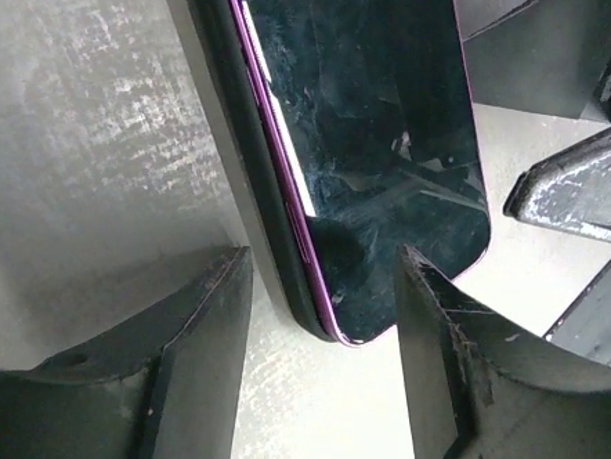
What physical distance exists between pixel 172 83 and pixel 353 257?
2.73 inches

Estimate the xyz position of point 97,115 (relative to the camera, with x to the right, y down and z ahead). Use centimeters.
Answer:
(-4.7, -2.6, 12.1)

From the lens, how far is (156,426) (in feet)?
0.229

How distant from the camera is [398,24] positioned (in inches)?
5.78

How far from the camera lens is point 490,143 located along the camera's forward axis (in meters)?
0.218

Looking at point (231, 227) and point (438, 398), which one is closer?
point (438, 398)

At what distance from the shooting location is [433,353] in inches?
3.71

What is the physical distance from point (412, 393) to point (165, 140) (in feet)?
0.271

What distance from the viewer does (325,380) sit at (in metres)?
0.187

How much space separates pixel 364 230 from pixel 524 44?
8.8 cm

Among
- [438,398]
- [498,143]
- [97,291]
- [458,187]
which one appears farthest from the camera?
[498,143]

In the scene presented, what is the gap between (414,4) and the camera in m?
0.148

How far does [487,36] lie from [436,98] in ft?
0.120

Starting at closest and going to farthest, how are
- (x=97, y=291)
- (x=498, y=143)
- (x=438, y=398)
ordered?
(x=438, y=398) → (x=97, y=291) → (x=498, y=143)

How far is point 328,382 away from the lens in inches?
7.39

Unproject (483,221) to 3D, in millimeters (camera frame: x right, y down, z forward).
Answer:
(61, -3, 185)

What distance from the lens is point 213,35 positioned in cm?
12.9

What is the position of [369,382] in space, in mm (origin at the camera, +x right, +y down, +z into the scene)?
(24, 56, 201)

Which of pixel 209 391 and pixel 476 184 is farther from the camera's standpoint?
pixel 476 184

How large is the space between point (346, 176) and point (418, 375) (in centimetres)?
6.0

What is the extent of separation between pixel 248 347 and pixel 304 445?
1.90 inches

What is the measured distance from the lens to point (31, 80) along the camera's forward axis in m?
0.112
